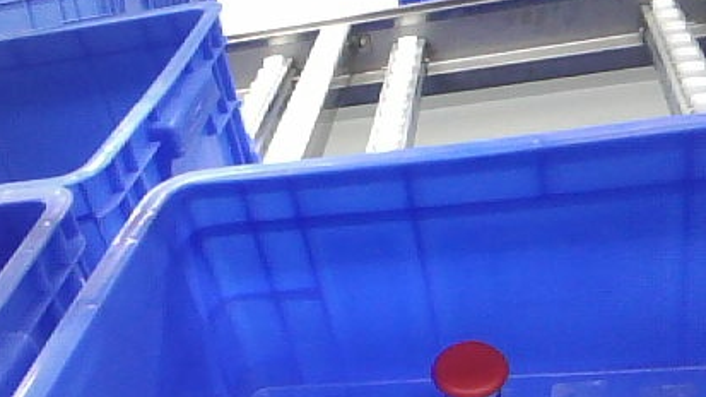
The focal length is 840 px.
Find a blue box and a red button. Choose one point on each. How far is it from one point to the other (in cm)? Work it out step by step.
Blue box: pixel (108, 106), depth ≈ 82.1 cm
Red button: pixel (469, 370), depth ≈ 43.1 cm
Difference in the image plane ≈ 36.0 cm
Depth difference = 82.1 - 43.1 = 39.0 cm
Total distance = √(difference in the image plane² + depth difference²) = √(36.0² + 39.0²) = 53.1 cm
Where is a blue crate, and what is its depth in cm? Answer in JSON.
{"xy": [674, 278], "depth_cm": 45.9}
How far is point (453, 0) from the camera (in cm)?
107.2
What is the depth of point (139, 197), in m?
0.569
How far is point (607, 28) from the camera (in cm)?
104.4
